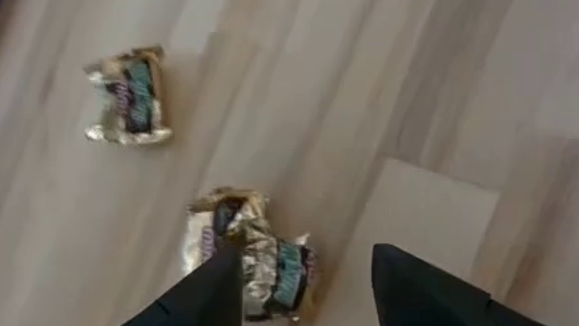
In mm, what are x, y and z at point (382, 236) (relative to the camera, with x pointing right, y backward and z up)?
(35, -165, -28)

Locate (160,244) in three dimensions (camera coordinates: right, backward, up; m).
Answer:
(-0.059, -0.192, -0.037)

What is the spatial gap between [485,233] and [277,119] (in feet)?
0.302

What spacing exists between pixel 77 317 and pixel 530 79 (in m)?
0.219

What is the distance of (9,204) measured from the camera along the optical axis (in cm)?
22.5

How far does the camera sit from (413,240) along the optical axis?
16.1cm

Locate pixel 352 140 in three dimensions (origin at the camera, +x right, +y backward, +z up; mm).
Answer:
(25, -175, 9)

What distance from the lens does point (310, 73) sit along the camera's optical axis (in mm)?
186

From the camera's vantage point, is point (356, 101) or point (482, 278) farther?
point (356, 101)

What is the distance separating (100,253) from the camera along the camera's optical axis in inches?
7.92

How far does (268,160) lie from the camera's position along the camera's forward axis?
0.605ft

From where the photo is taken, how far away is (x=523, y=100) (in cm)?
16.0

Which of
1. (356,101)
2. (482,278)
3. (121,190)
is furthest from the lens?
(121,190)

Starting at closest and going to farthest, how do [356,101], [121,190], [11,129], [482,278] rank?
1. [482,278]
2. [356,101]
3. [121,190]
4. [11,129]

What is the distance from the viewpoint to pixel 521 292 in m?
0.148

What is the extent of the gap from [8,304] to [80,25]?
0.154 m

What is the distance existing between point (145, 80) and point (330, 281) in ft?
0.389

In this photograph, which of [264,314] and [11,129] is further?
[11,129]

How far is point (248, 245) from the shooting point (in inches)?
6.32

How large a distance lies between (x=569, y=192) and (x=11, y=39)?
11.39 inches

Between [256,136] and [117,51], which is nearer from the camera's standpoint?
[256,136]

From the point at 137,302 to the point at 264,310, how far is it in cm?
6.9

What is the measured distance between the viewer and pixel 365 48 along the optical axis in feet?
0.595
